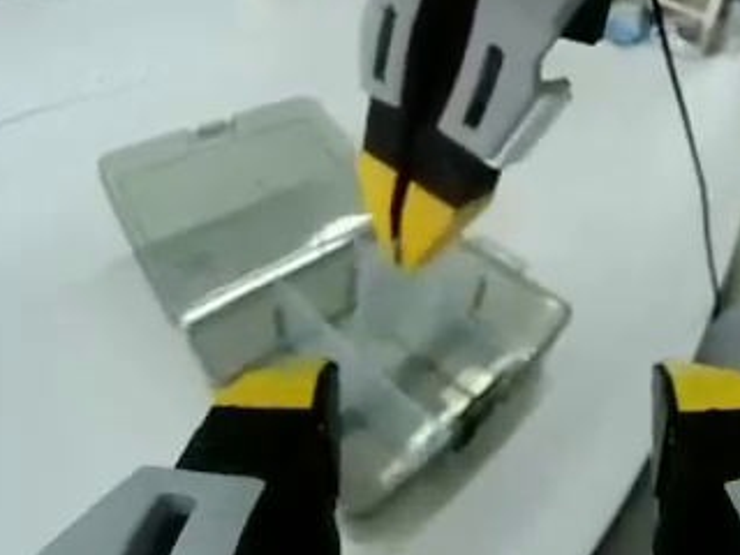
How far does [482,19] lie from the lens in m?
0.120

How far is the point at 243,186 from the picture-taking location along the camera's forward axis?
11.56 inches

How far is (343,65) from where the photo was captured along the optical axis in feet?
1.892

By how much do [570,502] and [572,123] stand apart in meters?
0.458

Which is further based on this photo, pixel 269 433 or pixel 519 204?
pixel 519 204

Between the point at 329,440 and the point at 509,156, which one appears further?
the point at 509,156

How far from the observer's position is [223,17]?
0.675 m

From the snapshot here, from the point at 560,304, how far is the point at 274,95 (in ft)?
1.243

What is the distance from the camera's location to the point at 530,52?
4.52 inches

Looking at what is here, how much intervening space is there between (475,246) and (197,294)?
0.158 m

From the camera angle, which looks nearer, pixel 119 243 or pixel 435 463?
pixel 435 463

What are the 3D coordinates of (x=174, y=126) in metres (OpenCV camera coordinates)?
(-0.191, -0.129, 0.426)

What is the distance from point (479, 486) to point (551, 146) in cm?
38.0

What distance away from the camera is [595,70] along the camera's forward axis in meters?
0.698

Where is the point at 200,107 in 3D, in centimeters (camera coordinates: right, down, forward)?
(-17.9, -15.9, 45.8)

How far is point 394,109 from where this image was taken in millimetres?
161

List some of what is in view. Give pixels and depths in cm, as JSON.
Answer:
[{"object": "box", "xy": [445, 341], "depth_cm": 26.0}]

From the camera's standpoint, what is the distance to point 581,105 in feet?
1.894
